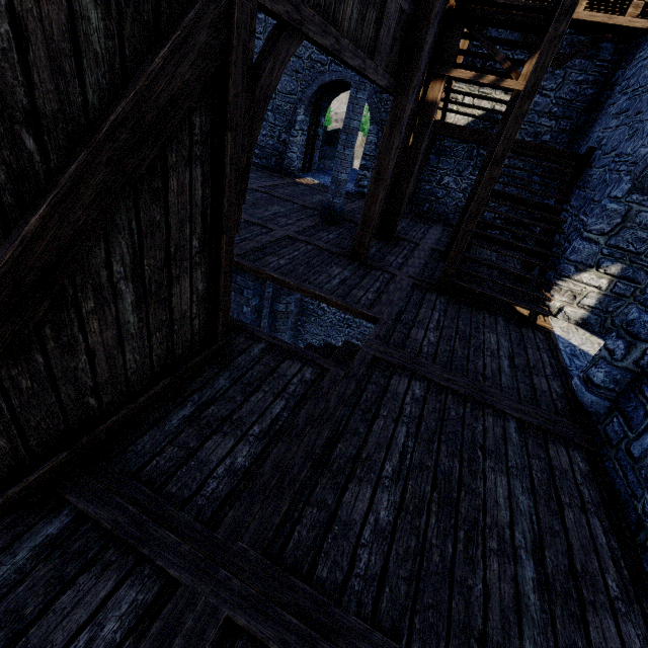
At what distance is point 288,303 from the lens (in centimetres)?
667

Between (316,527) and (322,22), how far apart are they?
13.7ft

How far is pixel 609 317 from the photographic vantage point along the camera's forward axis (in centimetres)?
630

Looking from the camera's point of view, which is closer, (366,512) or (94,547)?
(94,547)

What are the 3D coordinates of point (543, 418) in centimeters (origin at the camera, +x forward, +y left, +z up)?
(392, -265, -114)

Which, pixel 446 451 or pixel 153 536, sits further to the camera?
pixel 446 451

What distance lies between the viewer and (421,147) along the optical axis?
7629mm

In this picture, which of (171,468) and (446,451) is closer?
(171,468)

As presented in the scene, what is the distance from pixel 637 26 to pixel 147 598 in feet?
45.7

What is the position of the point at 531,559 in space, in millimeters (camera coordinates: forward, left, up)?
(2506, -1601, -1821)

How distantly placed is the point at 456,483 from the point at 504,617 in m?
0.93

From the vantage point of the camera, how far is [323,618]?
1.92 m

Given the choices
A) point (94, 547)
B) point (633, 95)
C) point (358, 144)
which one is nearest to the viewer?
point (94, 547)

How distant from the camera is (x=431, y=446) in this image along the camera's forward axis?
323cm

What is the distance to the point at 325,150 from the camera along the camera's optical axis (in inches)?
660

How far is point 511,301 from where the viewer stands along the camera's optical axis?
613cm

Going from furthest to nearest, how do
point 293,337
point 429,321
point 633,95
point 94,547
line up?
point 293,337 > point 633,95 > point 429,321 > point 94,547

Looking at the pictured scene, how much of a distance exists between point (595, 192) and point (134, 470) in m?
9.46

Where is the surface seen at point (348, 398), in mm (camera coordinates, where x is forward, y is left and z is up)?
(3539, -271, -813)

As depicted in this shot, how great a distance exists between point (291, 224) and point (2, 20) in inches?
285

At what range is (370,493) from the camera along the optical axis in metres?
2.67

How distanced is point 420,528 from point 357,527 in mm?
512

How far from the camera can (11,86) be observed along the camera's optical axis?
51.3 inches
